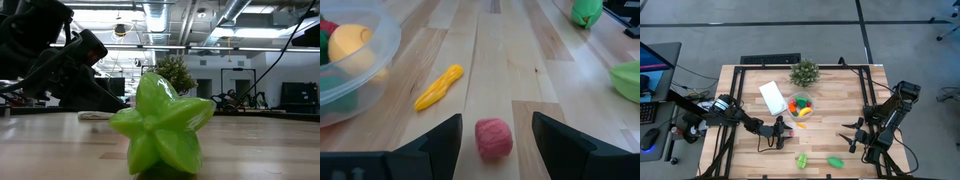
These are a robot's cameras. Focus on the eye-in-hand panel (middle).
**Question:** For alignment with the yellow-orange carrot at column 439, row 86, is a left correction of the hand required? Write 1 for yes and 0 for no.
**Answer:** 1

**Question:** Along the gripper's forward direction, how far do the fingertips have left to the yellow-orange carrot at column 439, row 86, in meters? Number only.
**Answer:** 0.05

